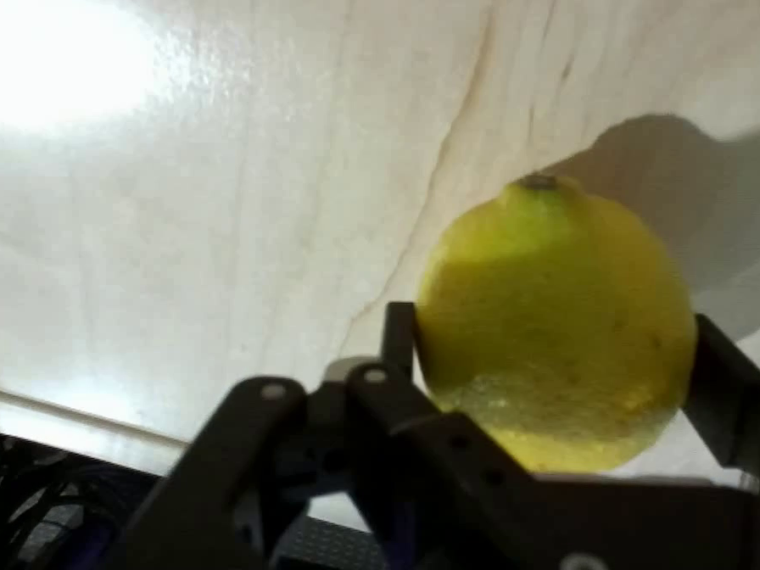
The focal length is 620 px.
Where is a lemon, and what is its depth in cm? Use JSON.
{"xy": [557, 321], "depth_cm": 13.3}
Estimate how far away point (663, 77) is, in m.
0.163
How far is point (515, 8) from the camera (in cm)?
15.8
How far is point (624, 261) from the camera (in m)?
0.136
